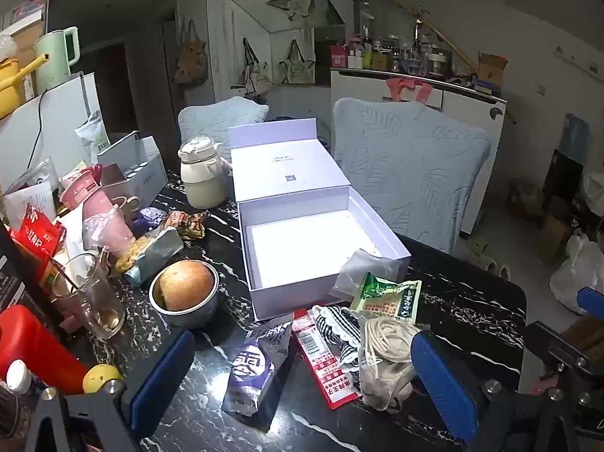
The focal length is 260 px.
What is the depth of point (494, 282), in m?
0.36
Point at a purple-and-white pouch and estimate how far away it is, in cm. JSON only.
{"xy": [252, 375], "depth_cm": 24.4}
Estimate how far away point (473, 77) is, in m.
1.02
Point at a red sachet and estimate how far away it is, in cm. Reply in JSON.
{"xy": [323, 362], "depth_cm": 28.1}
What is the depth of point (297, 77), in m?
2.14
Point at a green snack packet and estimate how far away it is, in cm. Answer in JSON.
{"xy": [388, 296], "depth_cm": 27.9}
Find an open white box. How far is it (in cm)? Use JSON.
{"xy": [313, 247], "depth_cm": 44.6}
